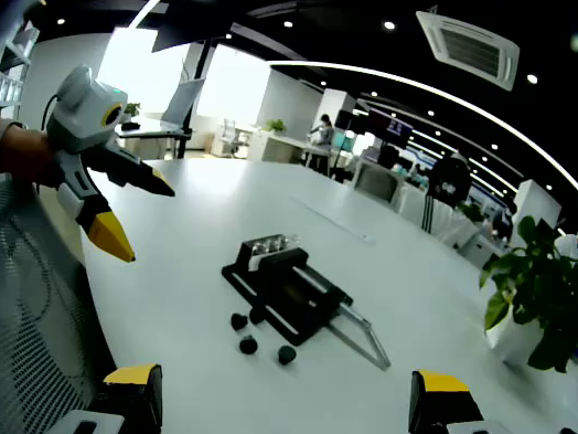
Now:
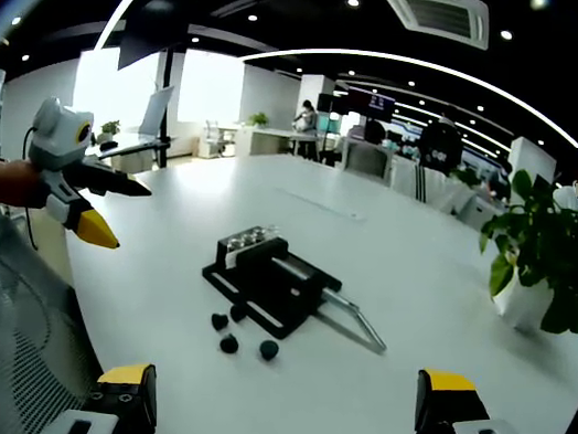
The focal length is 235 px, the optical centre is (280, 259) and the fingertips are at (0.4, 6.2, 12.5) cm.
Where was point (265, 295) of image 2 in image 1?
[281, 301]
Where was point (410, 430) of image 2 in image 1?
[404, 432]
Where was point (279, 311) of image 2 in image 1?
[294, 319]
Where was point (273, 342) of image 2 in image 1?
[291, 348]
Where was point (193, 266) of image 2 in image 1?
[213, 264]
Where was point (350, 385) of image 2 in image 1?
[356, 396]
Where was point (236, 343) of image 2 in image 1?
[255, 345]
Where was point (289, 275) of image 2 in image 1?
[309, 286]
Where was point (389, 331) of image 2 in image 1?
[394, 348]
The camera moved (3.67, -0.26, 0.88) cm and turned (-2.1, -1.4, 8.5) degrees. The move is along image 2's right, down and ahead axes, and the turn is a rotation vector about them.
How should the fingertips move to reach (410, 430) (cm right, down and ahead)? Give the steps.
Match in image 1: (404, 432)
Lens distortion: too large to triangulate
Estimated depth ≈ 15.9 cm
Right of the camera ≈ 12.8 cm
Down from the camera ≈ 16.8 cm
Offset = (right, down, depth) - fingertips = (12.8, 16.8, 15.9) - (0.4, 6.2, 12.5) = (12.4, 10.6, 3.4) cm
Is that point where the fingertips would close? no
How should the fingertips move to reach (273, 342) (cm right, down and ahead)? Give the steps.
Match in image 1: (291, 348)
Lens distortion: small
Corrected for the turn = (291, 348) rotated by (2.1, 1.4, -8.5) degrees = (309, 336)
Parallax in x = 309 - 273 = 36 px
Pixels from centre = 309 - 280 = 29 px
Depth = (focal length * move right - pixels from centre * move ahead) / parallax = (235 * 3.67 - 29 * 0.88) / 36 = (862.45 - 25.52) / 36 = 836.93 / 36 = 23.2 cm
Right of the camera ≈ -0.7 cm
Down from the camera ≈ 8.6 cm
Offset = (right, down, depth) - fingertips = (-0.7, 8.6, 23.2) - (0.4, 6.2, 12.5) = (-1.1, 2.4, 10.7) cm
Is that point where the fingertips would close? no
